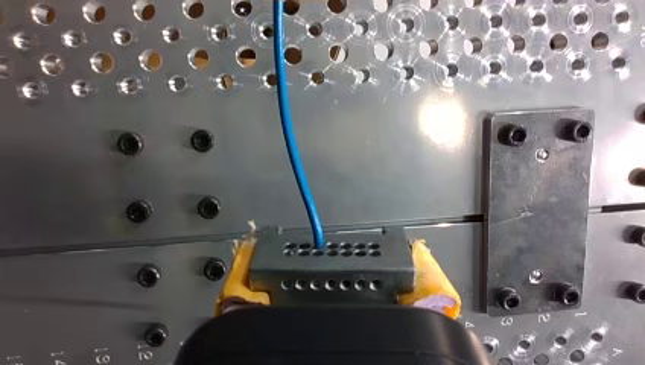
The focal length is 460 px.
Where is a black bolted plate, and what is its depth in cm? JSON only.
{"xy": [540, 207], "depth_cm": 21.9}
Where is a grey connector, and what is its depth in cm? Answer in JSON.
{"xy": [330, 266], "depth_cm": 11.2}
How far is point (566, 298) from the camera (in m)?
0.228
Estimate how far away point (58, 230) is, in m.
0.205
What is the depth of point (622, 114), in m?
0.218
